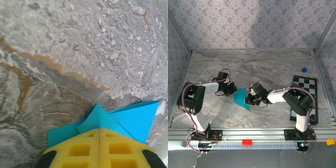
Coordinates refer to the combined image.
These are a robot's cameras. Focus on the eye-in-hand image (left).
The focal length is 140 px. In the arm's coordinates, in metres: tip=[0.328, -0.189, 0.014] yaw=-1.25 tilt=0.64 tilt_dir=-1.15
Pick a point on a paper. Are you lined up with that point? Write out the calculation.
Paper: pixel (136, 117)
Spot straight below the gripper: (96, 134)
Gap right in the picture ≈ 0.037 m
Gap up in the picture ≈ 0.000 m
Picture right, in the arm's axes = (cos(yaw), sin(yaw)) = (cos(-1.25), sin(-1.25)) = (0.315, -0.949)
Picture up, in the arm's axes = (-sin(yaw), cos(yaw)) = (0.949, 0.315)
Move = gap right * picture right + gap up * picture up = 0.037 * (0.315, -0.949) + 0.000 * (0.949, 0.315) = (0.012, -0.035) m
Target = tip + move = (0.328, -0.189) + (0.012, -0.035) = (0.340, -0.224) m
Distance to move = sqrt(0.012^2 + (-0.035)^2) = 0.037 m
Lined up (within 0.02 m)? 0.037 >= 0.02, so no
